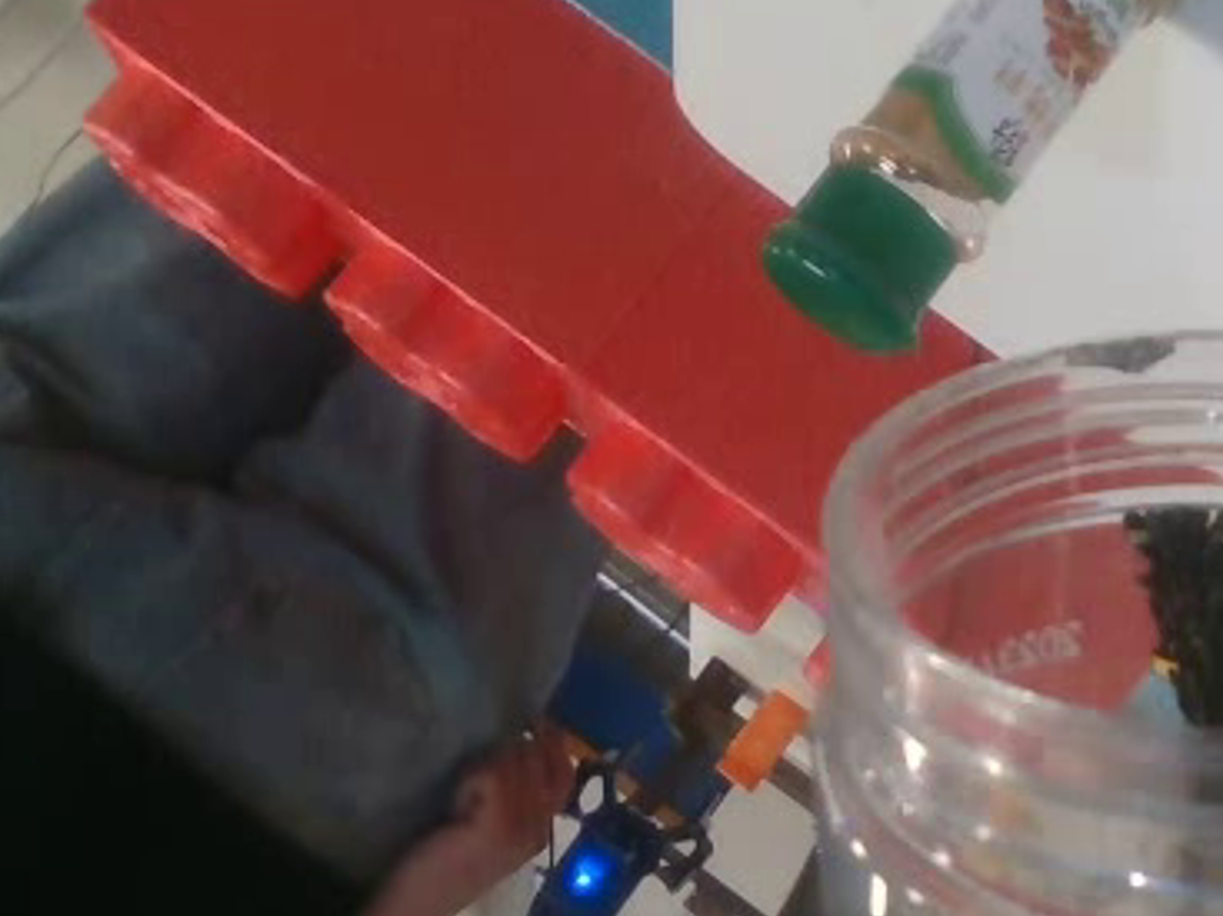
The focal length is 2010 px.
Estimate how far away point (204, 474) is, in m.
1.12
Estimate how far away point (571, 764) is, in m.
1.21
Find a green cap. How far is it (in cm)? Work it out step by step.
Location: (861, 258)
Endpoints: (797, 206), (924, 308)
Apparent size = √((924 − 797)² + (308 − 206)²) = 163 px
Real size ≈ 3.2 cm
Distance from the camera = focal length × real size / apparent size = 2010 × 3.2 / 163 = 39.5 cm
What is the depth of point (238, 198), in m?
0.97
